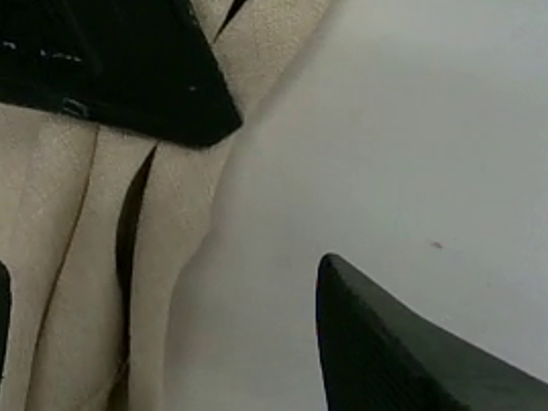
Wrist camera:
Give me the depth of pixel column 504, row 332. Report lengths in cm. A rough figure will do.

17 cm

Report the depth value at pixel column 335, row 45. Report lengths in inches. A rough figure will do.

8 in

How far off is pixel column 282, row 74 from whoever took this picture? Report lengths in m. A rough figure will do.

0.20 m

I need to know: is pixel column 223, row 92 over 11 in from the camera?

No

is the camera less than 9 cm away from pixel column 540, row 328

No

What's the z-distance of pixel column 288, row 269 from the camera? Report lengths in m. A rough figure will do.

0.19 m

